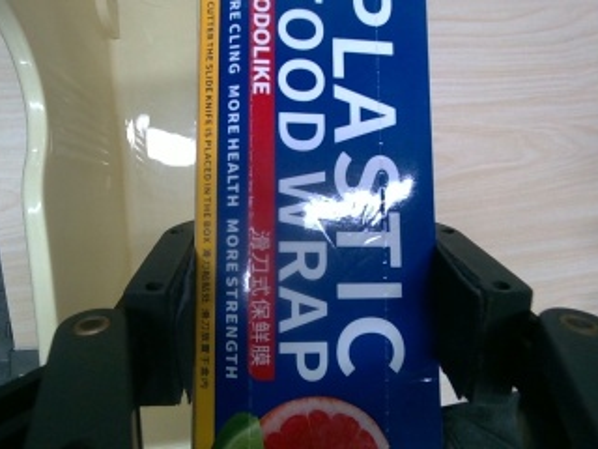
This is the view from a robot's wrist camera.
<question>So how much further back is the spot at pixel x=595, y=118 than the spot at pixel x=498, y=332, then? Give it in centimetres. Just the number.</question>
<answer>35.7</answer>
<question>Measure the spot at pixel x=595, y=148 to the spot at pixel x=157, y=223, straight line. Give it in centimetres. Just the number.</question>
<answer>43.8</answer>
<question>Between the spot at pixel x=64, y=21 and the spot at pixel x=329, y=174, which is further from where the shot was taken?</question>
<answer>spot at pixel x=64, y=21</answer>
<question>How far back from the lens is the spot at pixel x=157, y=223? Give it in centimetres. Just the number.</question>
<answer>33.8</answer>
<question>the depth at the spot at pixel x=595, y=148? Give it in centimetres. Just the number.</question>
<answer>43.4</answer>
